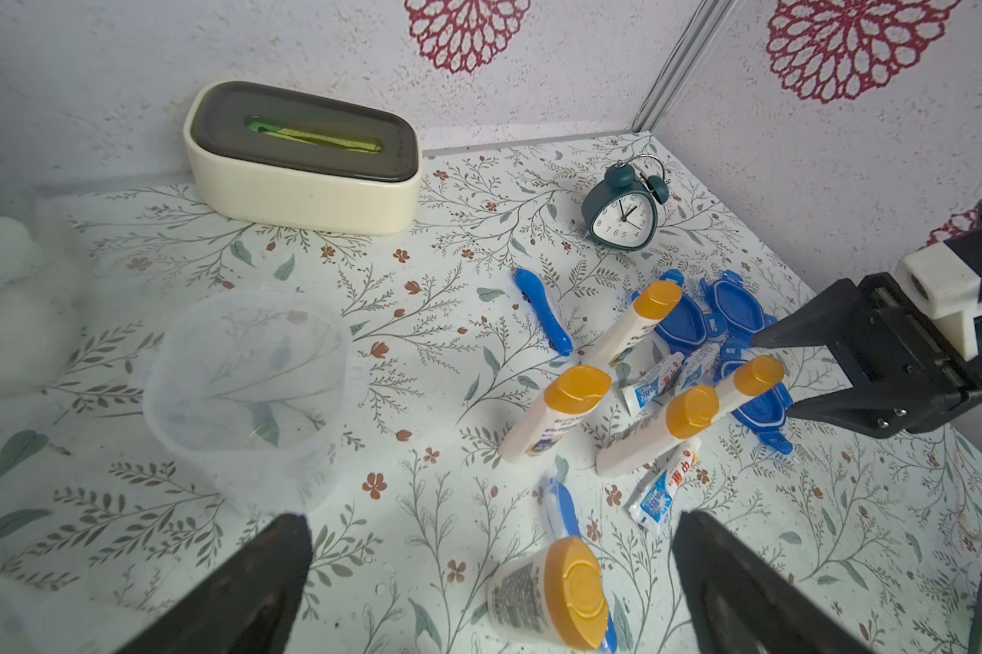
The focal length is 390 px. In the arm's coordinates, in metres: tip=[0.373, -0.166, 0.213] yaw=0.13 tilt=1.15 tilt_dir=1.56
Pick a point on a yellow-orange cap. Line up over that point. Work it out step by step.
Yellow-orange cap: at (573, 573)
Where the gripper would land: (411, 599)
Gap right in the picture ≈ 0.062 m
Gap up in the picture ≈ 0.004 m
Picture right, in the arm's axes = (cos(yaw), sin(yaw)) = (cos(0.13), sin(0.13)) = (0.992, 0.130)
Picture up, in the arm's axes = (-sin(yaw), cos(yaw)) = (-0.130, 0.992)
Move = gap right × picture right + gap up × picture up = 0.062 × (0.992, 0.130) + 0.004 × (-0.130, 0.992) = (0.061, 0.012) m
Target = tip + move = (0.373, -0.166) + (0.061, 0.012) = (0.434, -0.154) m
Distance to move = √(0.061² + 0.012²) = 0.062 m
Already lined up (within 0.02 m)? 0.062 ≥ 0.02, so no
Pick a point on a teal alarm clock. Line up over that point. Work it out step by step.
Teal alarm clock: at (620, 205)
Where the gripper would land: (411, 599)
Gap right in the picture ≈ 0.194 m
Gap up in the picture ≈ 0.370 m
Picture right, in the arm's axes = (cos(yaw), sin(yaw)) = (cos(0.13), sin(0.13)) = (0.992, 0.130)
Picture up, in the arm's axes = (-sin(yaw), cos(yaw)) = (-0.130, 0.992)
Move = gap right × picture right + gap up × picture up = 0.194 × (0.992, 0.130) + 0.370 × (-0.130, 0.992) = (0.144, 0.392) m
Target = tip + move = (0.373, -0.166) + (0.144, 0.392) = (0.517, 0.226) m
Distance to move = √(0.144² + 0.392²) = 0.418 m
Already lined up (within 0.02 m)? 0.418 ≥ 0.02, so no
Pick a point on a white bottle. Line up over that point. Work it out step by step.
White bottle: at (573, 396)
Where the gripper would land: (411, 599)
Gap right in the picture ≈ 0.072 m
Gap up in the picture ≈ 0.089 m
Picture right, in the arm's axes = (cos(yaw), sin(yaw)) = (cos(0.13), sin(0.13)) = (0.992, 0.130)
Picture up, in the arm's axes = (-sin(yaw), cos(yaw)) = (-0.130, 0.992)
Move = gap right × picture right + gap up × picture up = 0.072 × (0.992, 0.130) + 0.089 × (-0.130, 0.992) = (0.060, 0.098) m
Target = tip + move = (0.373, -0.166) + (0.060, 0.098) = (0.433, -0.068) m
Distance to move = √(0.060² + 0.098²) = 0.115 m
Already lined up (within 0.02 m)? 0.115 ≥ 0.02, so no
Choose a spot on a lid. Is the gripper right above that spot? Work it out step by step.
Lid: at (262, 124)
Where the gripper would land: (411, 599)
Gap right in the picture ≈ -0.179 m
Gap up in the picture ≈ 0.313 m
Picture right, in the arm's axes = (cos(yaw), sin(yaw)) = (cos(0.13), sin(0.13)) = (0.992, 0.130)
Picture up, in the arm's axes = (-sin(yaw), cos(yaw)) = (-0.130, 0.992)
Move = gap right × picture right + gap up × picture up = -0.179 × (0.992, 0.130) + 0.313 × (-0.130, 0.992) = (-0.218, 0.287) m
Target = tip + move = (0.373, -0.166) + (-0.218, 0.287) = (0.155, 0.121) m
Distance to move = √((-0.218)² + 0.287²) = 0.360 m
Lined up (within 0.02 m)? 0.360 ≥ 0.02, so no
